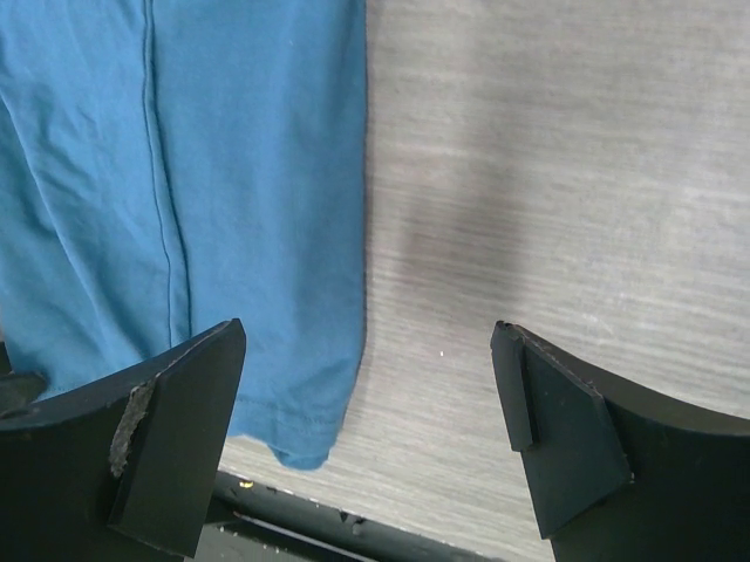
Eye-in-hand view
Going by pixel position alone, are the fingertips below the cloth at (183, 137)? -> yes
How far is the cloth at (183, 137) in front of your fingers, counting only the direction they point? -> 10.7 cm
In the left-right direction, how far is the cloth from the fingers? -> 8.9 cm left
